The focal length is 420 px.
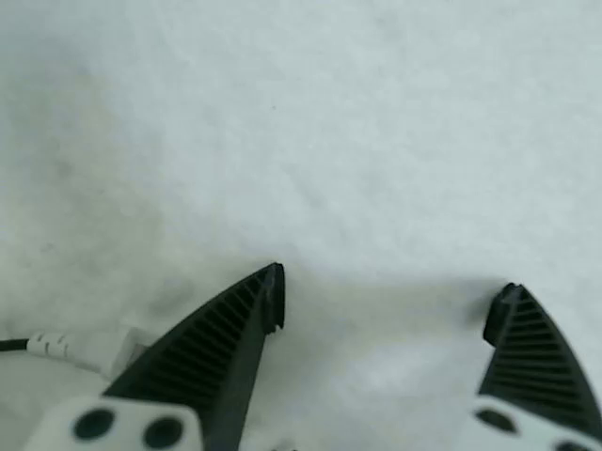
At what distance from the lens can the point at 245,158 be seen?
0.12 m

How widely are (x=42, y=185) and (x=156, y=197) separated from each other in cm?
3.4

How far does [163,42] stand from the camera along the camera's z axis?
0.12m

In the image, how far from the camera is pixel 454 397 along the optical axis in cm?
12.9

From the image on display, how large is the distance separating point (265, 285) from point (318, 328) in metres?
0.03

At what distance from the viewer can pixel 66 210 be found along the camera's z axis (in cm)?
12.6

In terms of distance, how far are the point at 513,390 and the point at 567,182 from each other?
0.201 feet

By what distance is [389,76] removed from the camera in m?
0.11

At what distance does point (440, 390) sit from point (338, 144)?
0.262 ft

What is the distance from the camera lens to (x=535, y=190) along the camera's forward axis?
0.377 ft

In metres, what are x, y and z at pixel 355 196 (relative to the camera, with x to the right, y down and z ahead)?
(0.013, -0.008, 0.119)

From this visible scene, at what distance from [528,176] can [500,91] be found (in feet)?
0.08

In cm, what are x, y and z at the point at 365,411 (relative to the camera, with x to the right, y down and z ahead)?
(1.8, 5.7, 13.2)

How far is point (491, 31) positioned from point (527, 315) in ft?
0.23

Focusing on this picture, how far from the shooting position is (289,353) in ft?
0.43

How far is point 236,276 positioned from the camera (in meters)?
0.13

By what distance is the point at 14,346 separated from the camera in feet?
0.43

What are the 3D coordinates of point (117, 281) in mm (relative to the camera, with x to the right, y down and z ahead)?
(-58, 17, 130)
